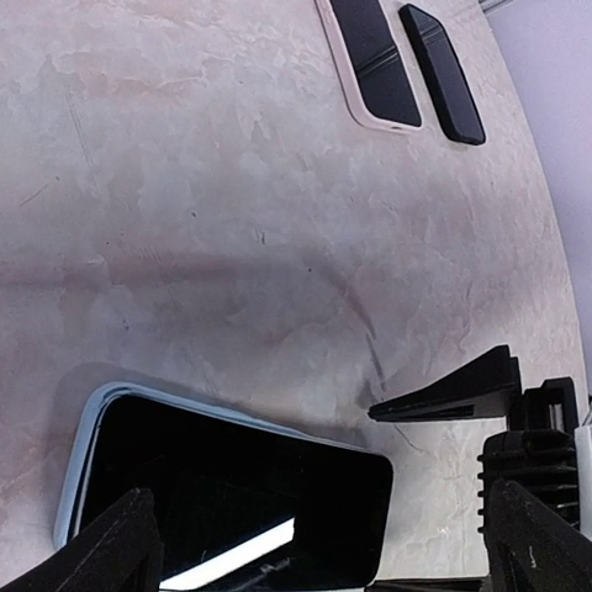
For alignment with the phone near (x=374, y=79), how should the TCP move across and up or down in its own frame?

0.040 metres to the right, then 0.101 metres up.

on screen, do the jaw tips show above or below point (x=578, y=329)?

Below.

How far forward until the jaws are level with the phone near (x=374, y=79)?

Roughly 0.251 metres.

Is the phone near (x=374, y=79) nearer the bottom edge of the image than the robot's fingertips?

No.

